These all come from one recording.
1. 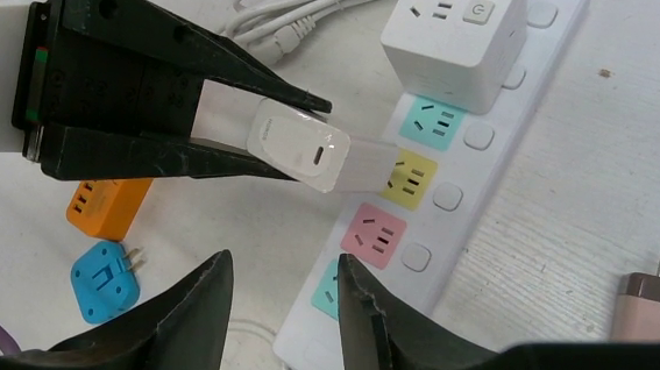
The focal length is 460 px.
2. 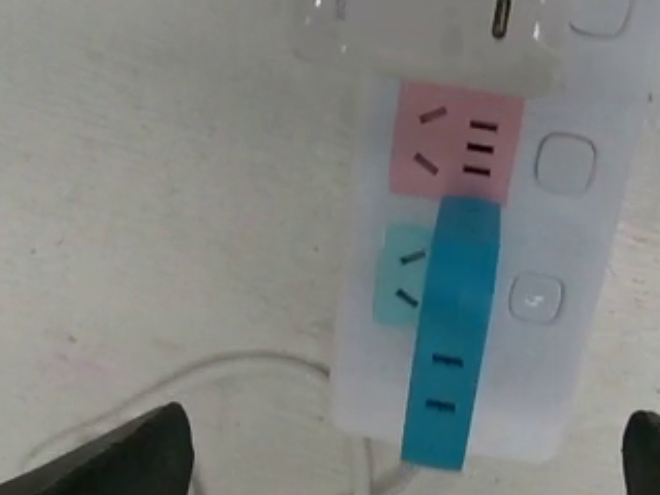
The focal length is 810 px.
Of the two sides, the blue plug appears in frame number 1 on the left.
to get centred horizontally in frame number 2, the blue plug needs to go left.
